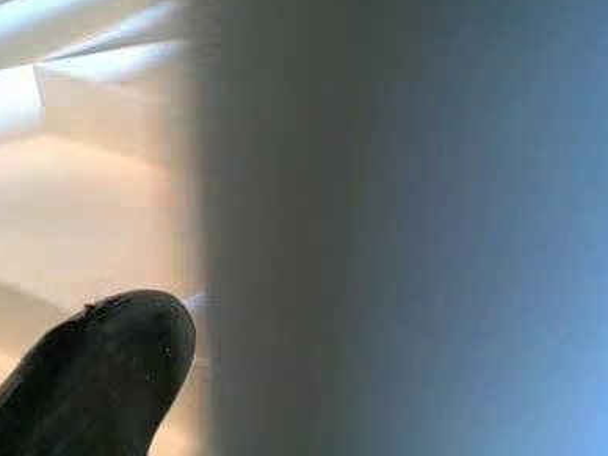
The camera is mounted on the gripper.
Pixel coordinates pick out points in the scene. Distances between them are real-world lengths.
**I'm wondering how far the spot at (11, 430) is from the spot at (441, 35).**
Approx. 6.4 cm.

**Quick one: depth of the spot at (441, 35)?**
Approx. 7.5 cm.

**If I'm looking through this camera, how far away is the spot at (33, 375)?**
Approx. 6.9 cm.

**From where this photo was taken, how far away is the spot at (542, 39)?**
Approx. 7.4 cm.

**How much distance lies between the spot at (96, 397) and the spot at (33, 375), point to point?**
Approx. 0.7 cm.

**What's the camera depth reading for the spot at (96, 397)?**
Approx. 7.0 cm.

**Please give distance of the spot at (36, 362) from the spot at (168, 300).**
Approx. 2.8 cm.

